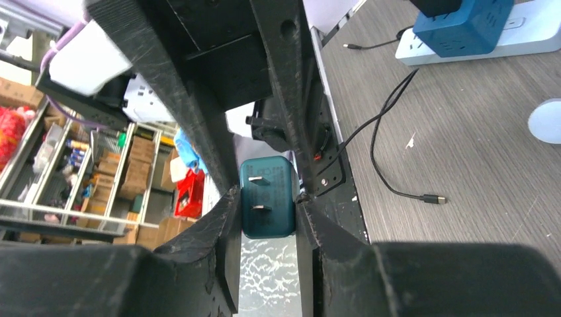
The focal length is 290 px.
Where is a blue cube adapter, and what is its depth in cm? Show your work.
Pixel: (267, 173)
Edge pixels: (268, 157), (271, 237)
Apparent size = √((271 − 268)² + (237 − 157)²) = 80 px
Actual size ≈ 3.9 cm
Distance = focal length × actual size / apparent size = 290 × 3.9 / 80 = 14.1 cm
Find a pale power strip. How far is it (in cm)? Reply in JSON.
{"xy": [530, 36], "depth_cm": 26.5}
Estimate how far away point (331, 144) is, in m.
0.484
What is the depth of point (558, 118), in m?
0.225
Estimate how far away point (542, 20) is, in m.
0.261
